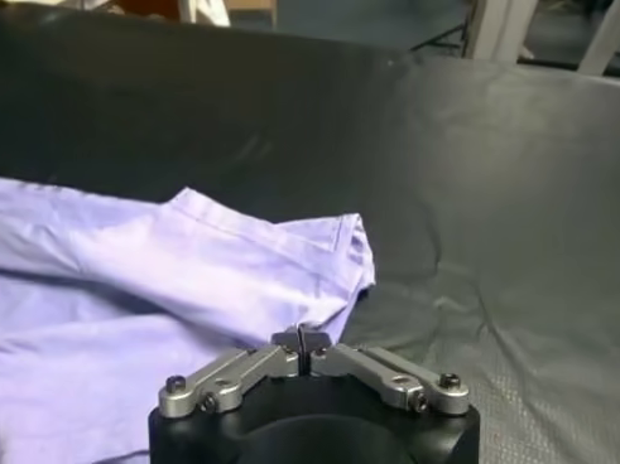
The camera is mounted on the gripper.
The real-world distance between the point at (243,240) and the shirt at (99,303) is approximately 10.4 centimetres.
The image puts the shirt at (99,303) at a depth of 26.4 centimetres.
The camera's distance to the point at (470,235) comes out to 32.1 centimetres.
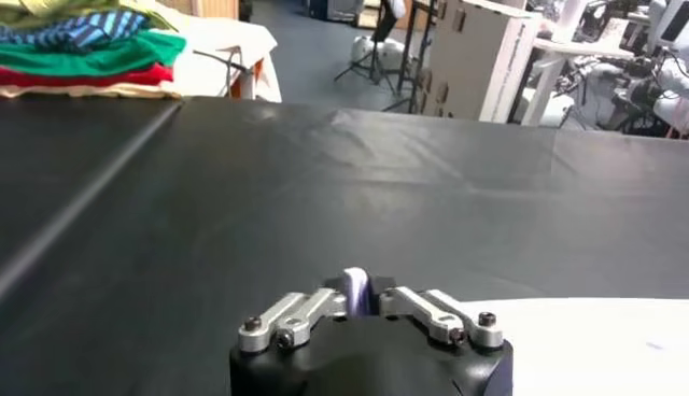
The real-world distance between the shirt at (587,345) and the point at (624,378) is approximately 2.4 centimetres.
The image puts the shirt at (587,345) at a depth of 23.1 centimetres.
The camera's distance to the point at (34,98) comes out to 45.3 centimetres.
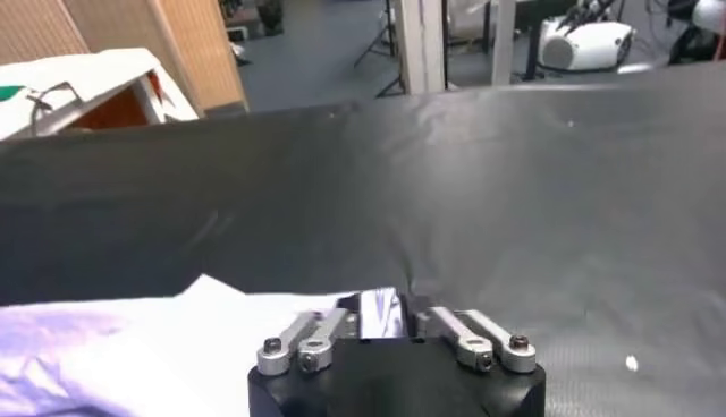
The real-world distance between the point at (252,81) and the shirt at (125,345) is approximately 335.6 centimetres.
The image puts the shirt at (125,345) at a depth of 23.8 centimetres.
The camera's distance to the point at (562,52) comes out to 228.1 centimetres.
